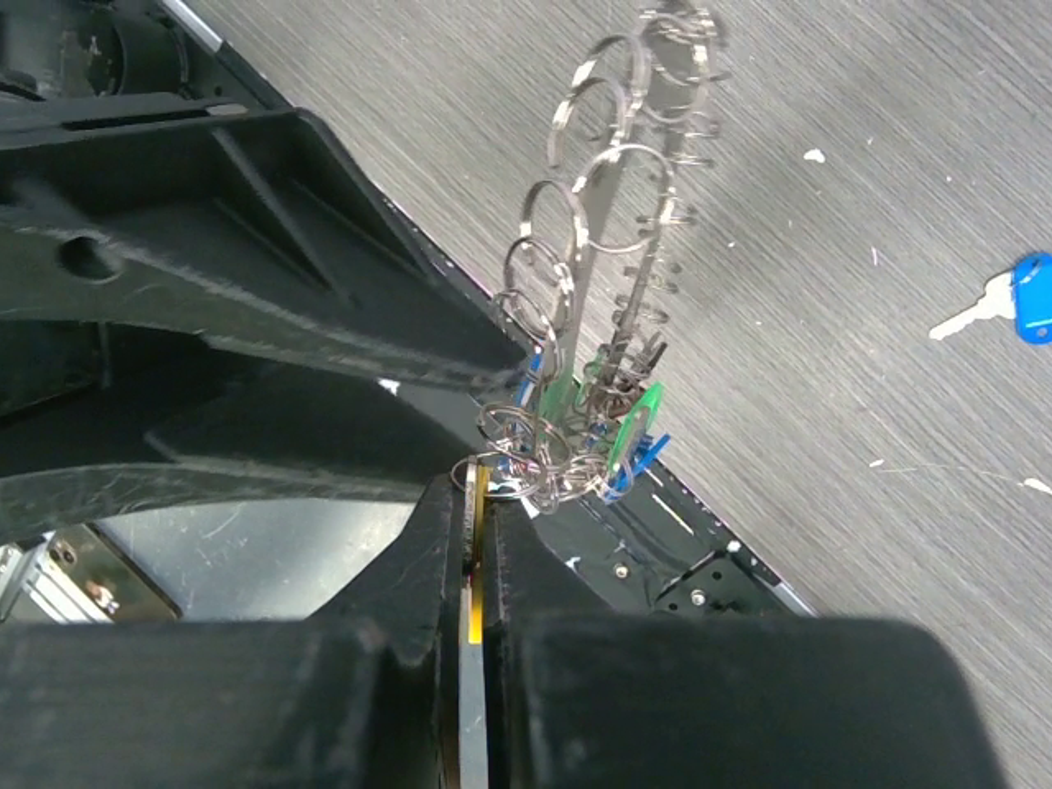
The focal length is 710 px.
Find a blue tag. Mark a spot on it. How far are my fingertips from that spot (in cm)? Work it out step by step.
Where the fingertips would meet: pixel (476, 490), depth ≈ 14.9 cm
Blue tag: pixel (1039, 272), depth ≈ 36.8 cm
Ahead = object depth − fingertip depth = 36.8 − 14.9 = 21.9 cm
Right of the fingertips ≈ 29.0 cm
Down from the fingertips ≈ -8.7 cm
Distance = √(ahead² + right² + down²) = √(21.9² + 29.0² + (-8.7)²) = 37.4 cm
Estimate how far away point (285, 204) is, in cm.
15.3
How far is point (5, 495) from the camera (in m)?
0.139
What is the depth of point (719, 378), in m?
0.443
